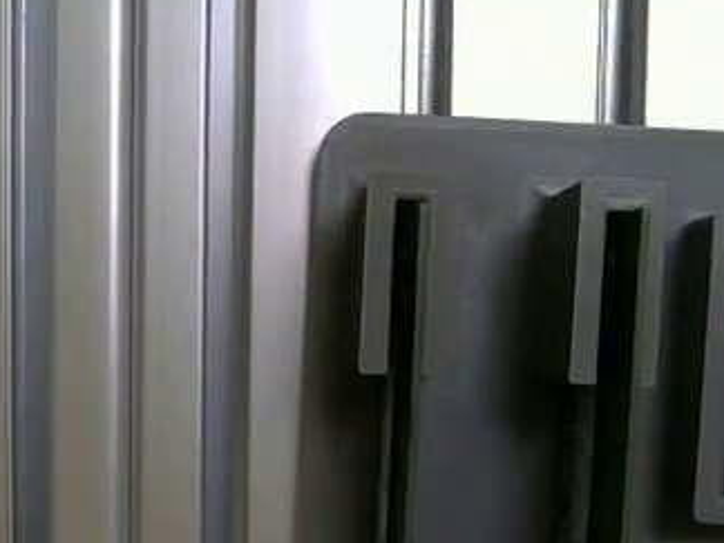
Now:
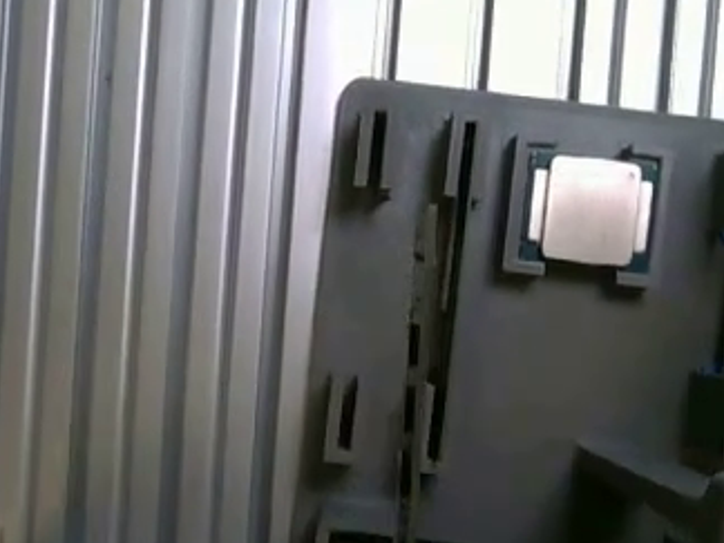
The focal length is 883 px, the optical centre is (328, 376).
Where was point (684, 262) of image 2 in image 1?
out of view
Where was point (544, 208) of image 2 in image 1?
out of view
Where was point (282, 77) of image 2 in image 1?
[199, 118]
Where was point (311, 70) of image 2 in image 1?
[257, 101]
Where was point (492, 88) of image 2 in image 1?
[638, 116]
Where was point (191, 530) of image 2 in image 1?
out of view
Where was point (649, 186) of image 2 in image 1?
out of view
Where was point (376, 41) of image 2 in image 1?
[389, 31]
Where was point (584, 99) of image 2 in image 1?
out of view
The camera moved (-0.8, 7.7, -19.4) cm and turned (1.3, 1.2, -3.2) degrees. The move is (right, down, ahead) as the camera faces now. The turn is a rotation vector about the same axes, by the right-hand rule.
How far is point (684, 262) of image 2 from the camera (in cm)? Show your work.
In image 1: out of view, so can't triangulate
Estimated depth: about 37.0 cm
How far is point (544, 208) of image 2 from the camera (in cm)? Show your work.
In image 1: out of view, so can't triangulate
Estimated depth: about 35.6 cm
